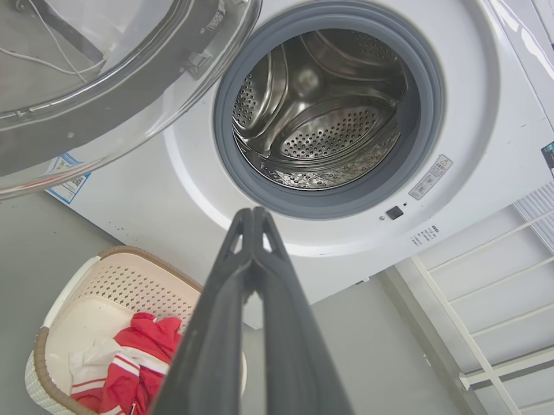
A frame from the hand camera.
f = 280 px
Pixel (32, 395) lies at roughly 33.2 centimeters from the camera.
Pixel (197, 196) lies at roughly 50.6 centimeters from the camera.
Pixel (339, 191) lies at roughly 54.1 centimeters from the camera.
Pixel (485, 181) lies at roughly 45.5 centimeters from the camera.
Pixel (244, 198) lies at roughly 51.7 centimeters from the camera.
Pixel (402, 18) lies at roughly 34.8 centimeters from the camera.
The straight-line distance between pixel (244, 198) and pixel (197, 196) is 8.6 centimeters.
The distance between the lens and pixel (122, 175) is 48.1 centimeters.
